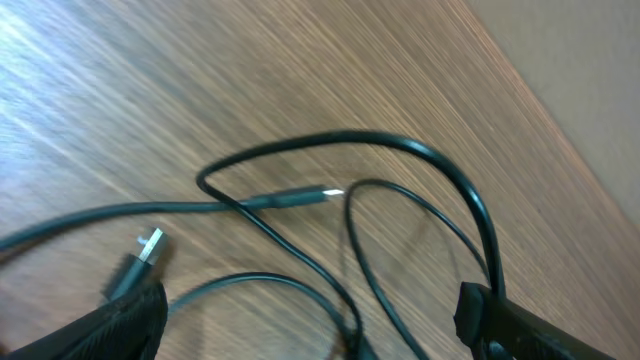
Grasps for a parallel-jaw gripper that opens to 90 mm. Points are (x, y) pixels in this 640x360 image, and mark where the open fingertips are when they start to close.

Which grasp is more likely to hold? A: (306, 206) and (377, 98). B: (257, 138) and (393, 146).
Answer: B

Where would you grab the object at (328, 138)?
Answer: [[270, 145], [399, 139]]

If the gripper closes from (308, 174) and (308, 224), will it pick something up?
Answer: Yes

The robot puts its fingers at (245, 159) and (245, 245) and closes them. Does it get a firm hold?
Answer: No

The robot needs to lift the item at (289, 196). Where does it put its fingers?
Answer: [[288, 166], [294, 230]]

